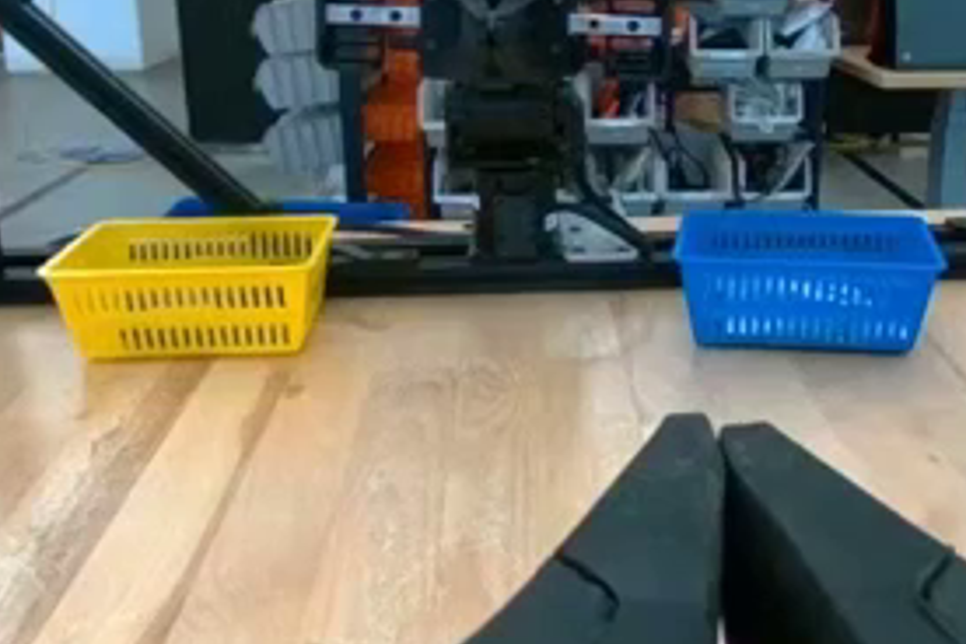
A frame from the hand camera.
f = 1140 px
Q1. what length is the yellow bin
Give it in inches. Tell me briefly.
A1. The actual length of the yellow bin is close to 5.9 in.

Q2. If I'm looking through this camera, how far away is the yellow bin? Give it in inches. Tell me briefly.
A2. From the viewpoint of this photo, the yellow bin is 25.4 in away.

